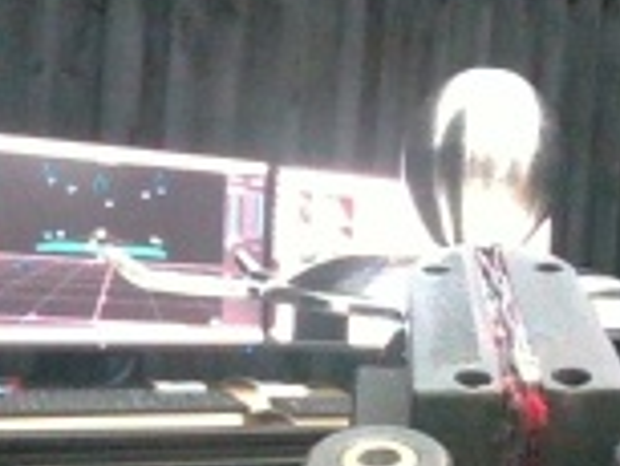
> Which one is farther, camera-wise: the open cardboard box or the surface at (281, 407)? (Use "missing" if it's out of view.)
missing
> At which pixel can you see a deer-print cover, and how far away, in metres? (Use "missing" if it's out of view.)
missing
